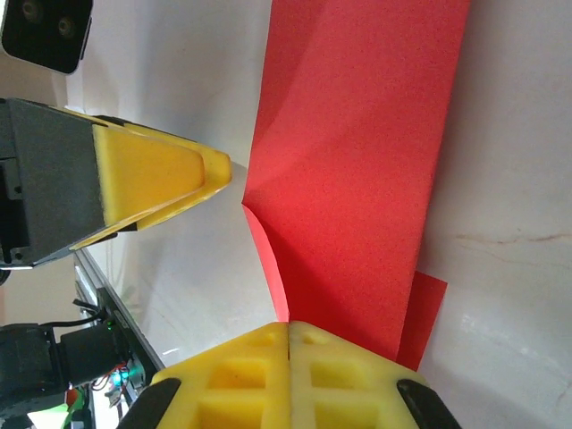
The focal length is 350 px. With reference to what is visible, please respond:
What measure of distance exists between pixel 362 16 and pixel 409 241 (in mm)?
80

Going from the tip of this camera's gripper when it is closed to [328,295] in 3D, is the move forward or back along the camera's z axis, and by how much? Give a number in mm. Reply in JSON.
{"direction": "forward", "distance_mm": 44}

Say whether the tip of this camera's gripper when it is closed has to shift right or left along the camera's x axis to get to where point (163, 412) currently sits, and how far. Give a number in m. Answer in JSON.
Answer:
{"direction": "left", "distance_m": 0.020}

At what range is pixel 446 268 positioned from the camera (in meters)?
0.113

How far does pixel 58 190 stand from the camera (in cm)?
12.4

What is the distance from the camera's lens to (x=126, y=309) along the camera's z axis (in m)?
0.436

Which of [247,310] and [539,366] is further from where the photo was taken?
[247,310]

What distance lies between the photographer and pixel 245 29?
0.180m

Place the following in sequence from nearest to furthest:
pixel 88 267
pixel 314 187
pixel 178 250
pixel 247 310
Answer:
pixel 314 187 < pixel 247 310 < pixel 178 250 < pixel 88 267

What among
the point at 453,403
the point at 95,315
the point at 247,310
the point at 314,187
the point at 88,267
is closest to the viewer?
the point at 453,403

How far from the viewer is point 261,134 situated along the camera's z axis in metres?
0.170

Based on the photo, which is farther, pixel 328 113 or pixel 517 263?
pixel 328 113

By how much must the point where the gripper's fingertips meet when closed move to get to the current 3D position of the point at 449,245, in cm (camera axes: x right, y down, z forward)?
(5.1, -2.4, 1.8)

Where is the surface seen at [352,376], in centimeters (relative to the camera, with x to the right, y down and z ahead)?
(1.4, 3.3, 7.2)

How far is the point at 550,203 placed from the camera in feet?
0.295

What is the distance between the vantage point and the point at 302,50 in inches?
5.74

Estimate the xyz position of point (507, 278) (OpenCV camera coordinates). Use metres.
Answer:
(0.064, 0.018, 0.100)

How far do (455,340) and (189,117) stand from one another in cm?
20.6

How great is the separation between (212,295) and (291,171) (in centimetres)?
13.0

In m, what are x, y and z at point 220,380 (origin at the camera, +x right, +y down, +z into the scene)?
(-0.013, 0.034, 0.072)

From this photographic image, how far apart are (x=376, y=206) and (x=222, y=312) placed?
15.1 centimetres

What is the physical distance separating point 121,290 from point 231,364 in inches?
16.36

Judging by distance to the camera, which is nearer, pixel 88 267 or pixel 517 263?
pixel 517 263

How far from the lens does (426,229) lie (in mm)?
117

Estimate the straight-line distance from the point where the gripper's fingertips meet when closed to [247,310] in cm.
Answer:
12.2

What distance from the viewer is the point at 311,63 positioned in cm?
14.2

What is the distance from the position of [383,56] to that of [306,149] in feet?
0.152
